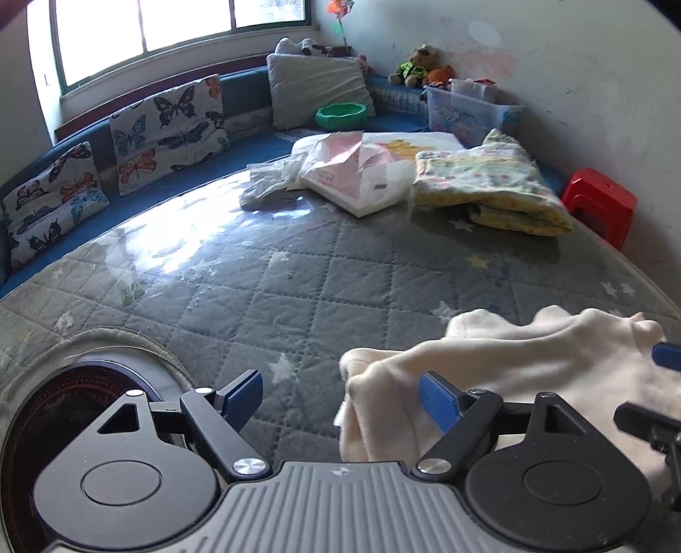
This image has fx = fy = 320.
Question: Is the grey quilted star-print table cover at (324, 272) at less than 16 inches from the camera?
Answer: yes

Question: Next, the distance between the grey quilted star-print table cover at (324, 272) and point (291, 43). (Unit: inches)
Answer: That's roughly 76.2 inches.

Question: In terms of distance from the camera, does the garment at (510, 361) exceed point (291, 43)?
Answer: no

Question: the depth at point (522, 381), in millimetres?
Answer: It's roughly 166 millimetres from the lens.

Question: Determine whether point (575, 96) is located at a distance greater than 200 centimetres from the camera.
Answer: no

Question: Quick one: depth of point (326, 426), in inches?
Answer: Roughly 7.0 inches from the viewpoint.

